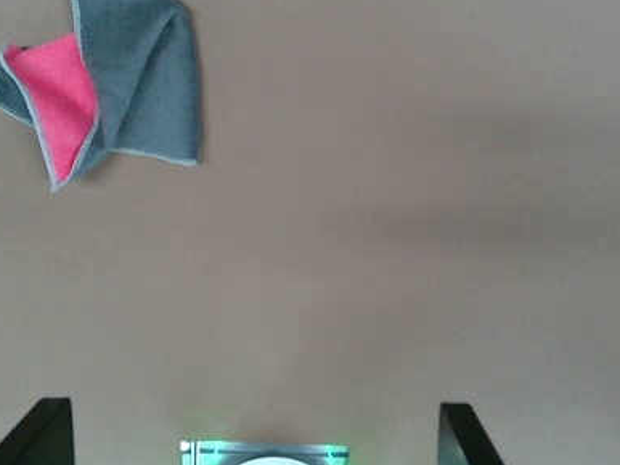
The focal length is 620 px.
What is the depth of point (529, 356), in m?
0.687
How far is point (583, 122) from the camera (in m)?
0.594
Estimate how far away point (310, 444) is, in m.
0.720
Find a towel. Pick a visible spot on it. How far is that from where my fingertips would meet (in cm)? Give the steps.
Where the fingertips would meet: pixel (261, 414), depth ≈ 16.4 cm
Towel: pixel (108, 88), depth ≈ 54.9 cm
Ahead = object depth - fingertip depth = 54.9 - 16.4 = 38.5 cm
Right of the fingertips ≈ -16.1 cm
Down from the fingertips ≈ -14.8 cm
Total distance = √(ahead² + right² + down²) = √(38.5² + (-16.1)² + (-14.8)²) = 44.3 cm
